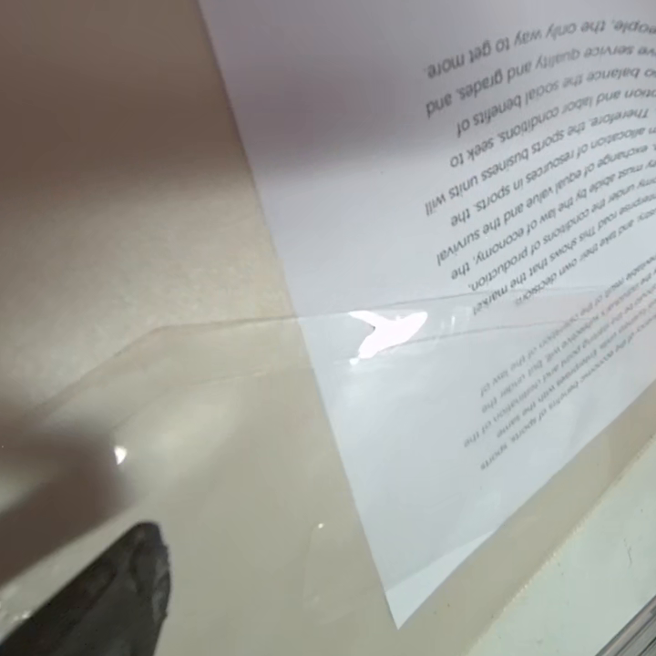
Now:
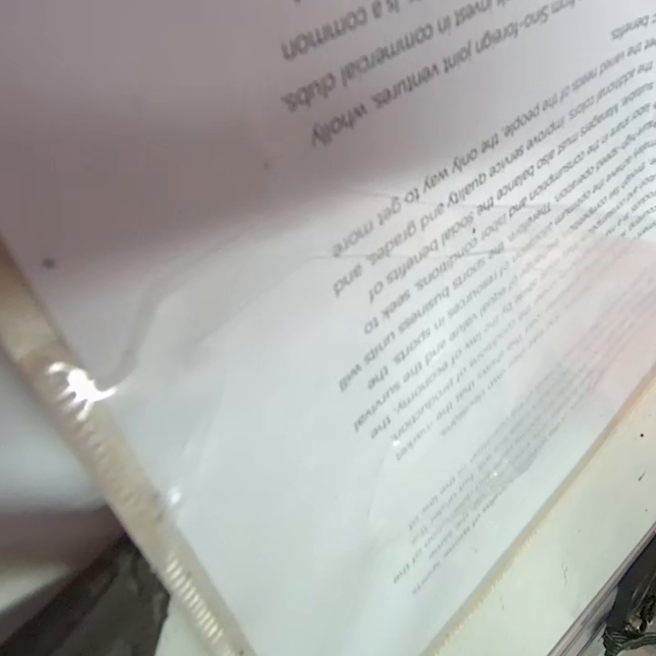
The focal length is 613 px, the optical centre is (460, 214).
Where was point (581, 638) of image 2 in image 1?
[653, 626]
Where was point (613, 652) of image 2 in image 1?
out of view
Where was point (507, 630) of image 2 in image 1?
[569, 600]
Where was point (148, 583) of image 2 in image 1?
on the gripper
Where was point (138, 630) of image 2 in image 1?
on the gripper
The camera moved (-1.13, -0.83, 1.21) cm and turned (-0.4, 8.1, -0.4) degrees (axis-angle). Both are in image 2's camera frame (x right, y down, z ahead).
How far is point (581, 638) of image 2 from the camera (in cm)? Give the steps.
In image 1: (653, 626)
Lens distortion: small, but non-square pixels can throw off triangulation
Estimated depth ≈ 35.1 cm
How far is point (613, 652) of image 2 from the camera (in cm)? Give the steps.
In image 1: out of view, so can't triangulate
Estimated depth ≈ 38.5 cm
